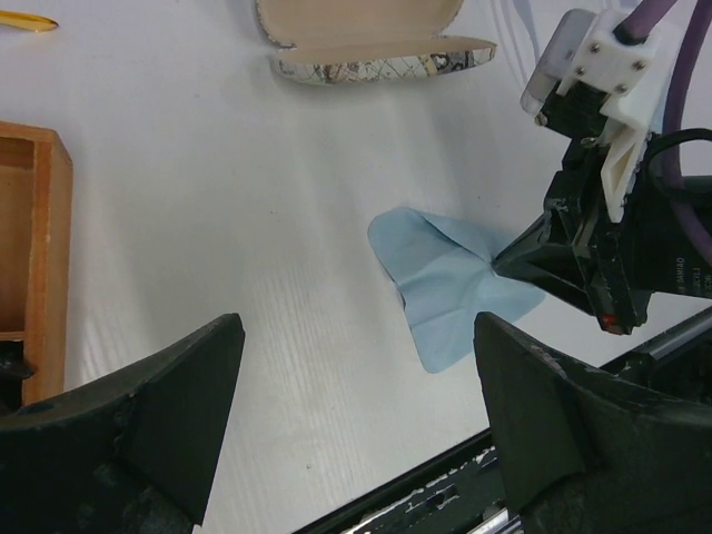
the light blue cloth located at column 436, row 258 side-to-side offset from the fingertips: 58 mm right.
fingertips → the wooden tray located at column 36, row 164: 151 mm.
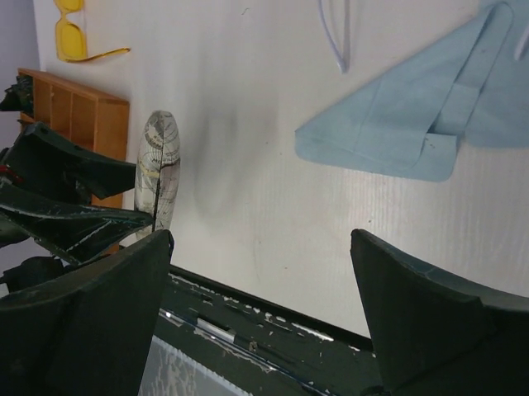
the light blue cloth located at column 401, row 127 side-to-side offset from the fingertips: 106 mm right.
